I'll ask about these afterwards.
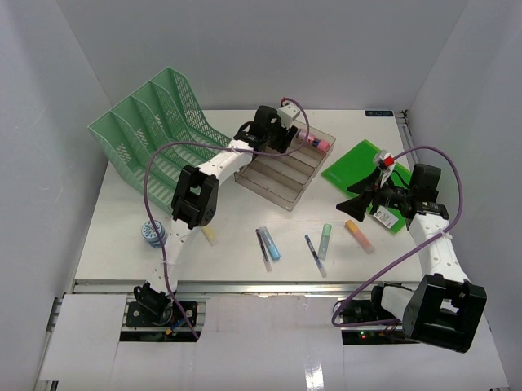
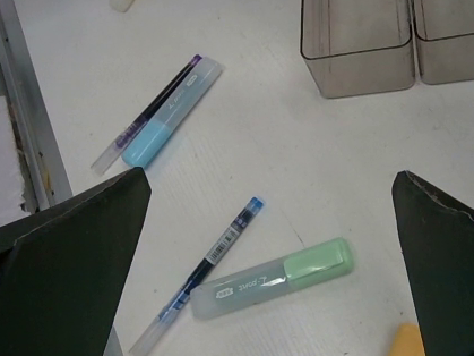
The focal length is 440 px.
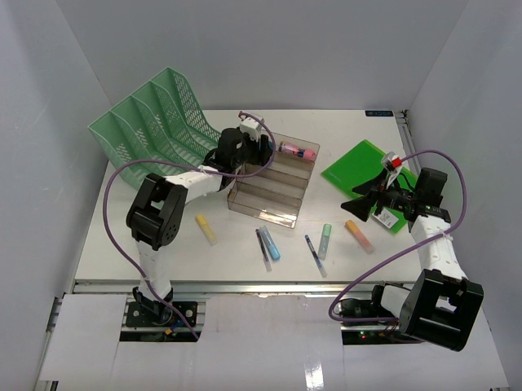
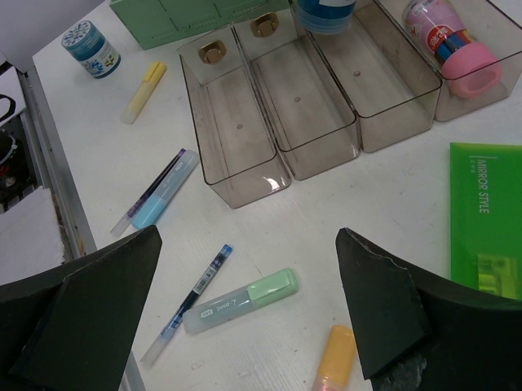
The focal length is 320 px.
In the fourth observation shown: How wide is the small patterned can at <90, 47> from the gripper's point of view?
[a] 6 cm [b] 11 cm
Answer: [a] 6 cm
